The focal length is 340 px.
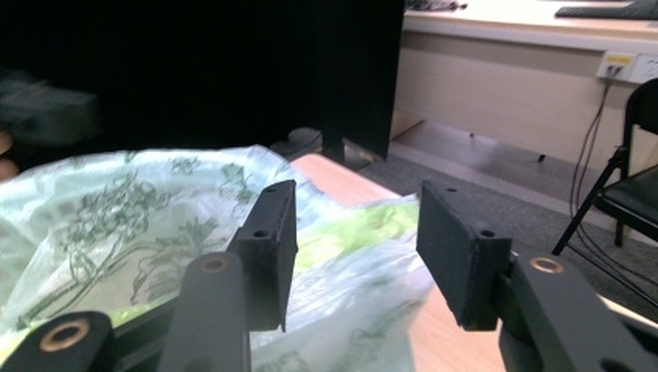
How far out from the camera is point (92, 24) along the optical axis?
3.359ft

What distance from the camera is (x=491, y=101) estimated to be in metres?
1.48

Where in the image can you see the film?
(117,216)

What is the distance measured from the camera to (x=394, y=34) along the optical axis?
4.305 feet

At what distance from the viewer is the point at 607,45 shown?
3.601 ft

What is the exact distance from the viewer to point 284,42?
1587 millimetres

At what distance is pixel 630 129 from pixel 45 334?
117.5 cm

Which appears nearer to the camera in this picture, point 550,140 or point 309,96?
point 550,140

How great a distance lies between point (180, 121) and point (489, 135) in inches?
54.12

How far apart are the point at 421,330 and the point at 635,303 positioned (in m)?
1.18

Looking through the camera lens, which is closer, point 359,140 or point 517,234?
point 517,234

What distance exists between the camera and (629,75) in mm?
1091

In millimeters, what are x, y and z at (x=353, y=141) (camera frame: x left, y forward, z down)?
(-129, 1765, -226)

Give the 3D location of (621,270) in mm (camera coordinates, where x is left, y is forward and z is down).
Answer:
(-1058, 1209, 309)

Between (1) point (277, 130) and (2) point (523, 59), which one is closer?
(2) point (523, 59)

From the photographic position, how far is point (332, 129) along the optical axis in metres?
1.80

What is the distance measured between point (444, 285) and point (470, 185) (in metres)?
1.75

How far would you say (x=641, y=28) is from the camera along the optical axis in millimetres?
1072
